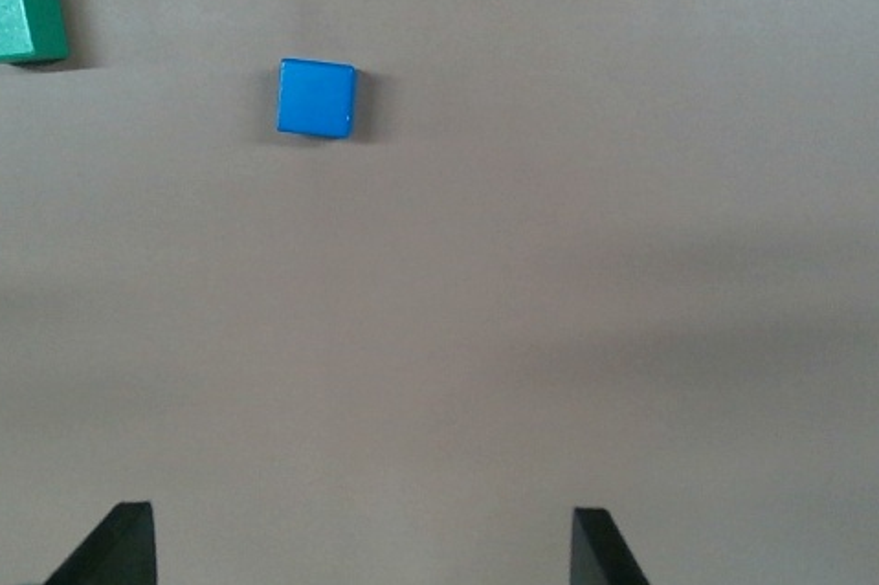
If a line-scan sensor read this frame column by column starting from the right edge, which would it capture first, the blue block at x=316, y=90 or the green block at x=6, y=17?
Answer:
the blue block
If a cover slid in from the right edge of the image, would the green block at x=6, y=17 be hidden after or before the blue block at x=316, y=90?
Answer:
after
